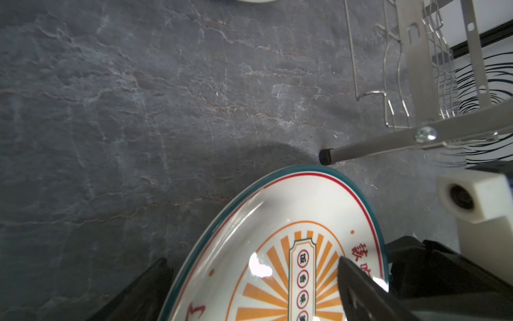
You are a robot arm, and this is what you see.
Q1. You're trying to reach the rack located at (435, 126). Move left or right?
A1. right

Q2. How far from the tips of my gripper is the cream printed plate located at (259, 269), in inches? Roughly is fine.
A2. 1 in

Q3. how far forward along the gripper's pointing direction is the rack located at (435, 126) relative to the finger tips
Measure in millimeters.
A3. 43 mm

